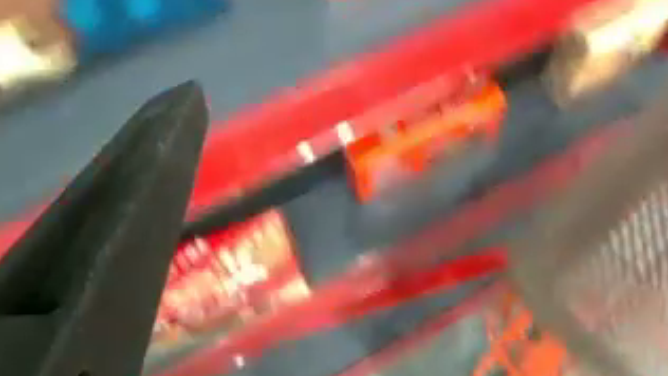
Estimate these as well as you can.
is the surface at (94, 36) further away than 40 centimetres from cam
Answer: no
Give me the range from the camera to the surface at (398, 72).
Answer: 35.3 centimetres
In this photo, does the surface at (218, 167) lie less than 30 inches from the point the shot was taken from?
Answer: yes
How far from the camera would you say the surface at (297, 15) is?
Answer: 34.8 centimetres
